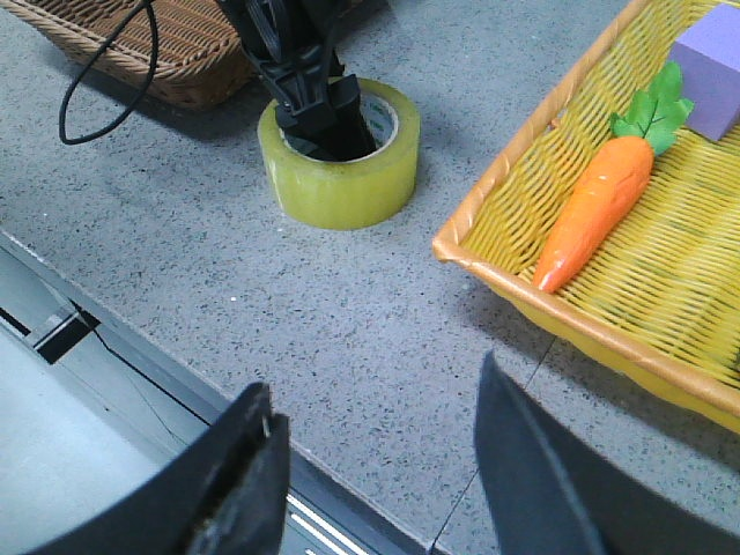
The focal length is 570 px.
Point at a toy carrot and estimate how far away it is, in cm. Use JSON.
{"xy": [615, 178], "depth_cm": 36.0}
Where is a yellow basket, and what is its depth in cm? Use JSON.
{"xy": [651, 309], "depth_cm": 34.0}
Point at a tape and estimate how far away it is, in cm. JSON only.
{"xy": [355, 193], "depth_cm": 36.9}
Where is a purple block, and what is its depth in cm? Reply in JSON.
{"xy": [705, 52], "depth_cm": 38.8}
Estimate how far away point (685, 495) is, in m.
0.282
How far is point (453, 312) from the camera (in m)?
0.351
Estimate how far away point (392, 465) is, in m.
0.293
